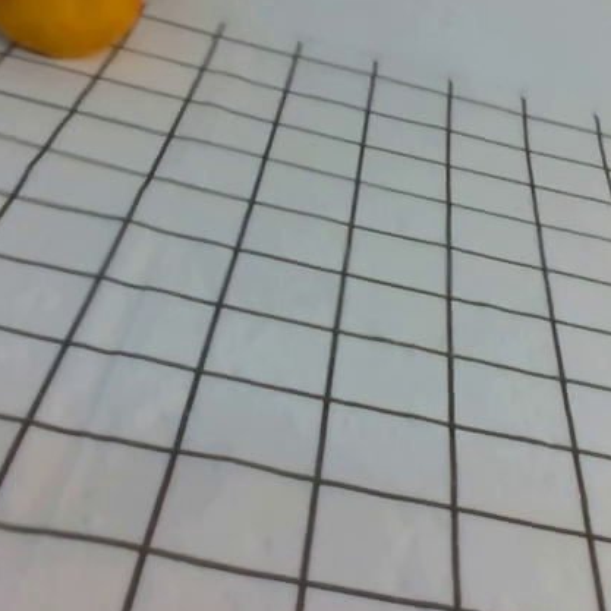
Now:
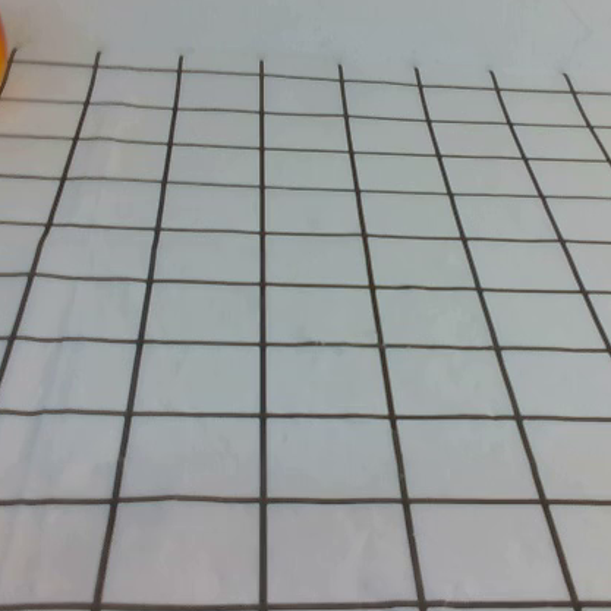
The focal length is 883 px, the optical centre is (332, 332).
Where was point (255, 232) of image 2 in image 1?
[345, 223]
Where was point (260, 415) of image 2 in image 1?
[324, 398]
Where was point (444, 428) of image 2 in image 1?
[501, 447]
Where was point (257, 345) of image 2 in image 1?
[330, 330]
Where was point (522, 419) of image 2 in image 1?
[578, 453]
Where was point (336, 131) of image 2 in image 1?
[437, 142]
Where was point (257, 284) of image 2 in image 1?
[338, 273]
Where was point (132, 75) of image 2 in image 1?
[247, 51]
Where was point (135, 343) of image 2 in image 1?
[214, 306]
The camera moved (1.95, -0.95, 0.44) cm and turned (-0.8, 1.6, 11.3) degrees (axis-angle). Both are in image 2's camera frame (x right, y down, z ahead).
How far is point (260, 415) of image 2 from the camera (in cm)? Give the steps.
Match in image 1: (324, 398)
Lens distortion: small
With the camera's turn undone = (324, 398) rotated by (0.8, -1.6, -11.3) degrees = (311, 388)
Parallax in x = 311 − 260 = 51 px
Pixels from centre = 311 − 332 = -21 px
Depth = (focal length × move right − pixels from centre × move ahead) / parallax = (883 × 1.95 − (-21) × 0.44) / 51 = (1721.85 − (-9.24)) / 51 = 1731.09 / 51 = 33.9 cm
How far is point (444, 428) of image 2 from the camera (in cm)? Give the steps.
Match in image 1: (501, 447)
Lens distortion: small
With the camera's turn undone = (501, 447) rotated by (0.8, -1.6, -11.3) degrees = (493, 401)
Parallax in x = 493 − 444 = 49 px
Pixels from centre = 493 − 332 = 161 px
Depth = (focal length × move right − pixels from centre × move ahead) / parallax = (883 × 1.95 − 161 × 0.44) / 49 = (1721.85 − 70.84) / 49 = 1651.01 / 49 = 33.7 cm
